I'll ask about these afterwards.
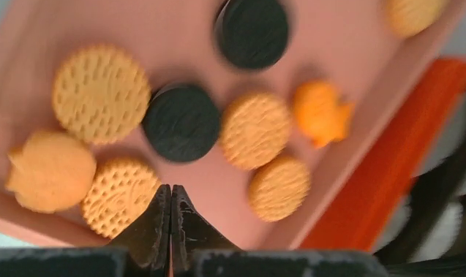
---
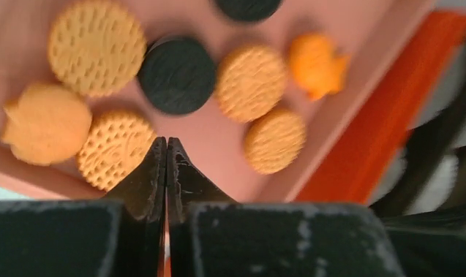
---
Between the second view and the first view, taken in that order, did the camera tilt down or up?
up

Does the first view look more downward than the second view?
no

